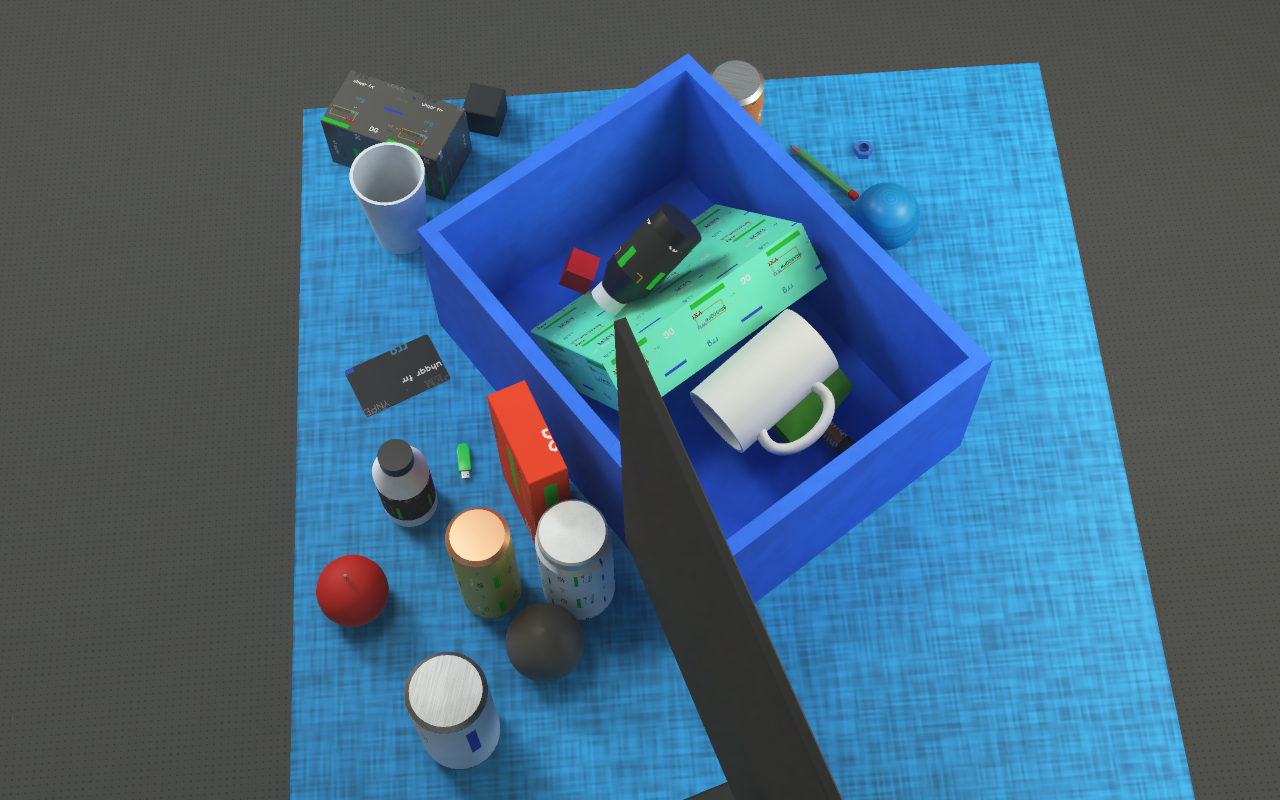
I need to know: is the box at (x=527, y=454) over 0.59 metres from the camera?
Yes.
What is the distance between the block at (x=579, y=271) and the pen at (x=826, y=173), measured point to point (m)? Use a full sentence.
The direct distance between the block at (x=579, y=271) and the pen at (x=826, y=173) works out to 0.29 metres.
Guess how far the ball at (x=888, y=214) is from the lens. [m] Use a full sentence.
The range from the camera to the ball at (x=888, y=214) is 1.61 metres.
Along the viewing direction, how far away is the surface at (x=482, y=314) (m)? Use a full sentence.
The z-distance from the camera to the surface at (x=482, y=314) is 1.46 metres.
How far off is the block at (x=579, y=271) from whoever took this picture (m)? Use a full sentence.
The camera sees the block at (x=579, y=271) at a depth of 1.56 metres.
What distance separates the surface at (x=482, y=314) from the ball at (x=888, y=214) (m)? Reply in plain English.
Straight-line distance, the surface at (x=482, y=314) to the ball at (x=888, y=214): 0.41 metres.
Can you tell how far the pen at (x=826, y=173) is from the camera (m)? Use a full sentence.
In this image, the depth of the pen at (x=826, y=173) is roughly 1.69 metres.
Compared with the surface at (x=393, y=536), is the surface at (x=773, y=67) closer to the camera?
No.
